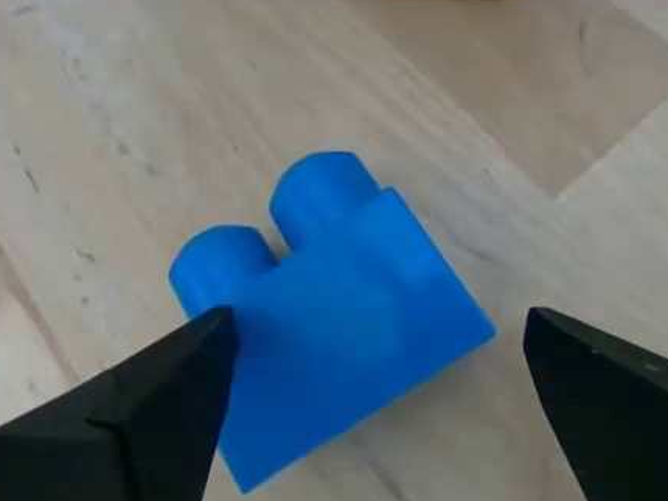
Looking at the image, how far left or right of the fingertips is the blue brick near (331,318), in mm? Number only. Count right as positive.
-11

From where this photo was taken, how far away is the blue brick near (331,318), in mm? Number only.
104

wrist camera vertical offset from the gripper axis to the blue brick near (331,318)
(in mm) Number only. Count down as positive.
-5

